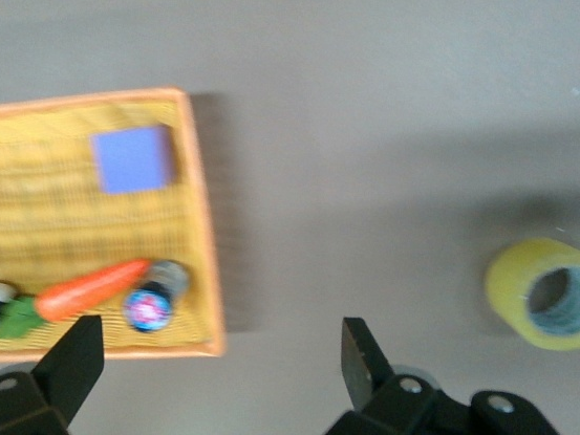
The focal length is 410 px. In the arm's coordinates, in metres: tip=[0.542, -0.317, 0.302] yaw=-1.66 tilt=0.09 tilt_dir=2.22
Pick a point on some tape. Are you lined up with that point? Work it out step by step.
Tape: at (518, 272)
Spot straight below the gripper: (256, 202)
Gap right in the picture: about 0.276 m
Gap up in the picture: about -0.069 m
Picture right, in the arm's axes = (cos(yaw), sin(yaw)) = (cos(-1.66), sin(-1.66)) = (-0.089, -0.996)
Picture up, in the arm's axes = (-sin(yaw), cos(yaw)) = (0.996, -0.089)
Move = gap right * picture right + gap up * picture up = 0.276 * (-0.089, -0.996) + (-0.069) * (0.996, -0.089) = (-0.093, -0.269) m
New position = tip + move = (0.542, -0.317) + (-0.093, -0.269) = (0.449, -0.586) m
Length of the move = sqrt((-0.093)^2 + (-0.269)^2) = 0.285 m
Lined up (within 0.02 m)? 0.285 >= 0.02, so no
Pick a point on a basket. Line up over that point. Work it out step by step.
Basket: at (45, 227)
Spot straight below the gripper: (256, 202)
Gap right in the picture: about -0.254 m
Gap up in the picture: about -0.029 m
Picture right, in the arm's axes = (cos(yaw), sin(yaw)) = (cos(-1.66), sin(-1.66)) = (-0.089, -0.996)
Picture up, in the arm's axes = (-sin(yaw), cos(yaw)) = (0.996, -0.089)
Move = gap right * picture right + gap up * picture up = -0.254 * (-0.089, -0.996) + (-0.029) * (0.996, -0.089) = (-0.006, 0.256) m
New position = tip + move = (0.542, -0.317) + (-0.006, 0.256) = (0.536, -0.061) m
Length of the move = sqrt((-0.006)^2 + 0.256^2) = 0.256 m
Already lined up (within 0.02 m)? 0.256 >= 0.02, so no
